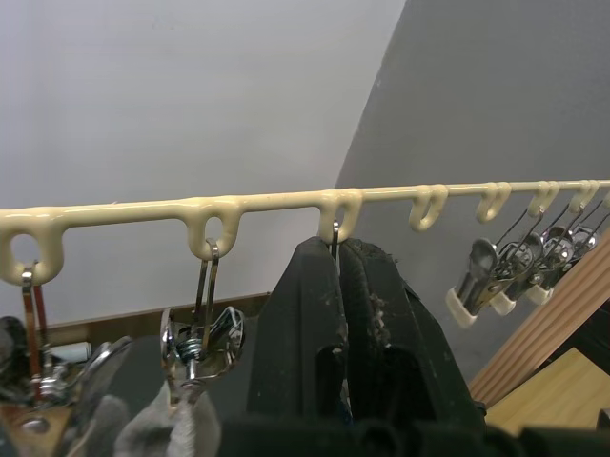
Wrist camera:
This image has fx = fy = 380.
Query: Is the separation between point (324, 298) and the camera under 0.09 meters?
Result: yes
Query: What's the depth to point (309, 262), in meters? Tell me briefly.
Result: The camera is separated from point (309, 262) by 0.082 meters.
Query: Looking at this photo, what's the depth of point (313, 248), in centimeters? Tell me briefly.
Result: In this image, the depth of point (313, 248) is roughly 9.0 centimeters.
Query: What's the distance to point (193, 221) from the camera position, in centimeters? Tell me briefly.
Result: Point (193, 221) lies at roughly 9.4 centimeters from the camera.
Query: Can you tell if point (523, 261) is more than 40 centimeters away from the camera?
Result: no
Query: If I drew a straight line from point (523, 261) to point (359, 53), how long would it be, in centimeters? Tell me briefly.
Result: distance from point (523, 261) to point (359, 53) is roughly 70.5 centimeters
